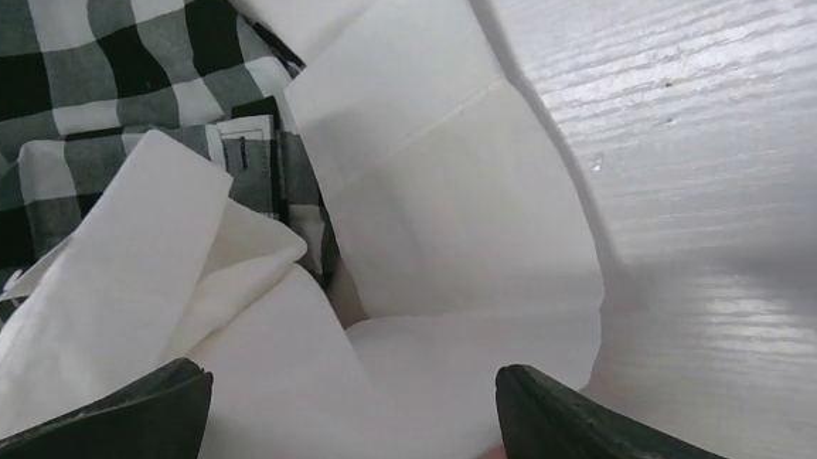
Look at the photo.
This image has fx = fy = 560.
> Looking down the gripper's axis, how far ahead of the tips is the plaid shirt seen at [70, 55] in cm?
26.2 cm
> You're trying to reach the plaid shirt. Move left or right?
left
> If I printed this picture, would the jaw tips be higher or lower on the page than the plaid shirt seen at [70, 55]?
lower
